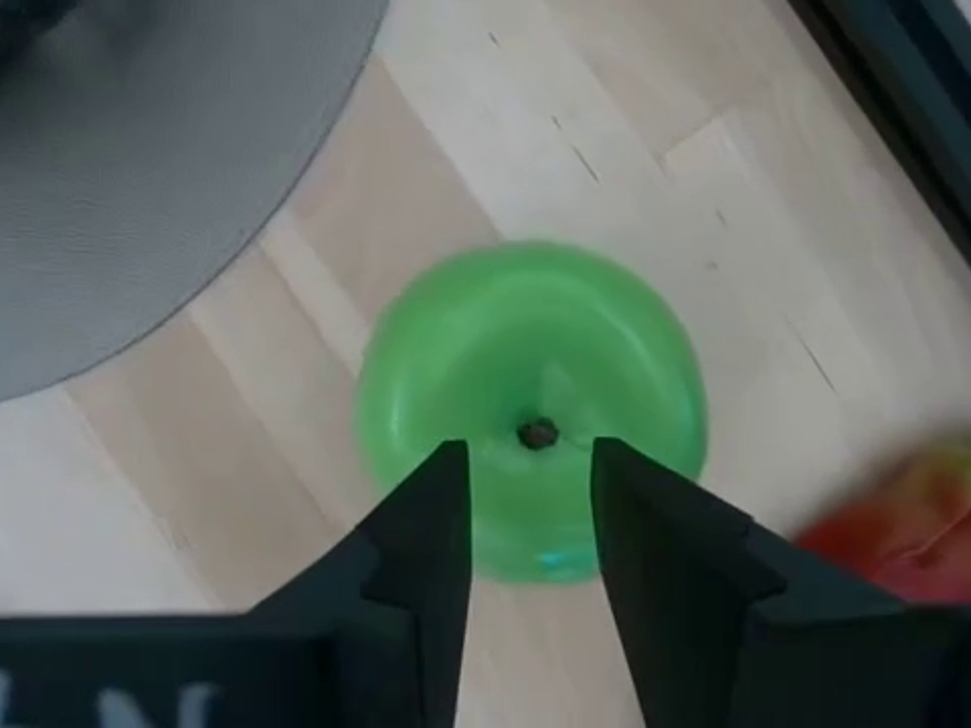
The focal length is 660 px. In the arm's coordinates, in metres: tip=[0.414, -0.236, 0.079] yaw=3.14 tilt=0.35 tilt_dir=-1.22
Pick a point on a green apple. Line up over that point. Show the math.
Green apple: pixel (528, 356)
Spot straight below the gripper: (535, 440)
Offset right in the picture ≈ -0.002 m
Offset up in the picture ≈ 0.020 m
Picture right, in the arm's axes = (cos(yaw), sin(yaw)) = (cos(3.14), sin(3.14)) = (-1.000, 0.002)
Picture up, in the arm's axes = (-sin(yaw), cos(yaw)) = (-0.002, -1.000)
Move = offset right × picture right + offset up × picture up = -0.002 × (-1.000, 0.002) + 0.020 × (-0.002, -1.000) = (0.002, -0.020) m
Target = tip + move = (0.414, -0.236) + (0.002, -0.020) = (0.416, -0.256) m
Distance to move = √(0.002² + (-0.020)²) = 0.02010 m
Lined up already (within 0.02 m)? 0.02010 ≥ 0.02, so no
